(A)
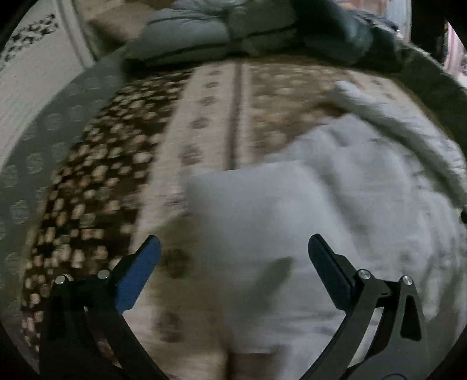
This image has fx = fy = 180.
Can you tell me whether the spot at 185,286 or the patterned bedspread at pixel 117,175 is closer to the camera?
Pretty sure it's the spot at 185,286.
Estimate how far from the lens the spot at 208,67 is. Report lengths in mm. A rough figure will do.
I'd estimate 633 mm.
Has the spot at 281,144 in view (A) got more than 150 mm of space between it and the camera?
Yes
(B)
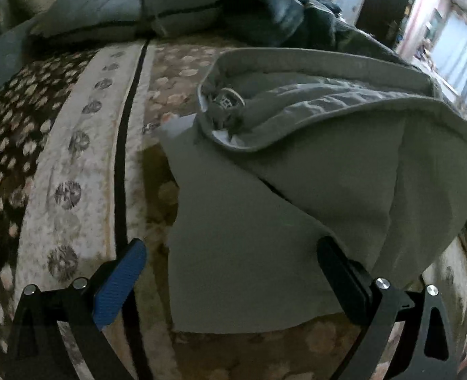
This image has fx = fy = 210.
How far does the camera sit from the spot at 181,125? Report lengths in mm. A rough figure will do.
Estimated at 265 mm.
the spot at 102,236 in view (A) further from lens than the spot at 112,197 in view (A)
No
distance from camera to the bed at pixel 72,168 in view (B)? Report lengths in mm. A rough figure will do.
Approximately 253 mm.
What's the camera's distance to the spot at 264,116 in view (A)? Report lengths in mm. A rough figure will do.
About 406 mm.
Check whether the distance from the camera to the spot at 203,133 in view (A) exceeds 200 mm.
Yes
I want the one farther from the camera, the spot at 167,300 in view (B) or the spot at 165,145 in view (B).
The farther one is the spot at 165,145 in view (B).
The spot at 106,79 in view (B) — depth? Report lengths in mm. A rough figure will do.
It's about 398 mm away.
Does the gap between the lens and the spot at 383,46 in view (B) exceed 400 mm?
Yes
